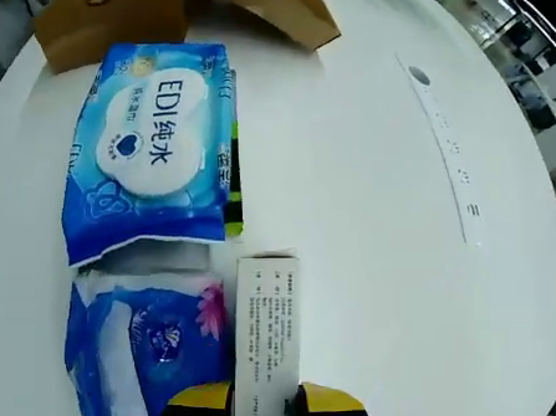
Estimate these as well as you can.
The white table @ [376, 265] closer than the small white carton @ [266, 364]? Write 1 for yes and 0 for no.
0
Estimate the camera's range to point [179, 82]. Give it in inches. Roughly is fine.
7
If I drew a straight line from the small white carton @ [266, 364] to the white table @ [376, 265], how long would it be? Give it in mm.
132
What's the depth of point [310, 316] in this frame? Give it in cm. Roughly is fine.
17
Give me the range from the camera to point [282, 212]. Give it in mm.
190
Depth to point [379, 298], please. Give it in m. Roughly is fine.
0.19
